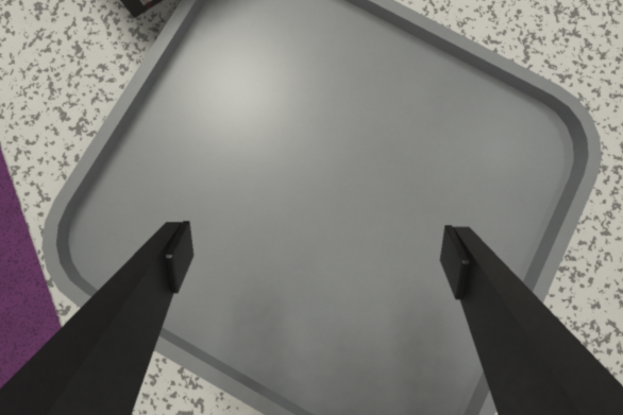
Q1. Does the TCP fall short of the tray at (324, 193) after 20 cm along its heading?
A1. Nope

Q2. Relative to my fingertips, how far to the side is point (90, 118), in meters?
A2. Left 0.132 m

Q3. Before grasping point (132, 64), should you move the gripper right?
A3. Nope

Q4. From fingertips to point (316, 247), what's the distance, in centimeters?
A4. 11.9 cm

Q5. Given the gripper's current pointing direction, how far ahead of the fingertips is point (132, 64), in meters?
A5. 0.148 m

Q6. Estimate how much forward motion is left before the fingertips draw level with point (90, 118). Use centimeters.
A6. 12.9 cm

